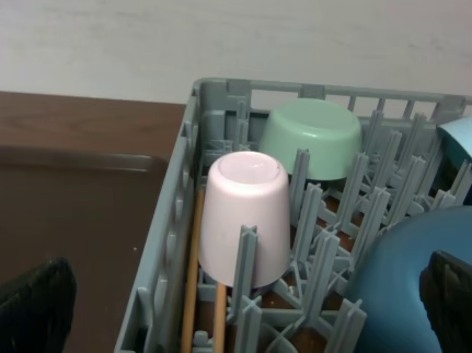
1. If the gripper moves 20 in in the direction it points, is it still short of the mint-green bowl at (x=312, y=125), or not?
No.
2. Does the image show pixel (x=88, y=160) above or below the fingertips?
In the image, pixel (x=88, y=160) is above the fingertips.
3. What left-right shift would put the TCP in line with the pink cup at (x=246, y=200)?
0.1 in right, roughly.
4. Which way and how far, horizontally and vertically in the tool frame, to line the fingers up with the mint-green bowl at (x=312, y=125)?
It's 2.7 in right and 2.0 in down.
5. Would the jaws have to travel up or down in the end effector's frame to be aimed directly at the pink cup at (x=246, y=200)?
Shift down.
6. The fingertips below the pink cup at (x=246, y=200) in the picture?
Yes.
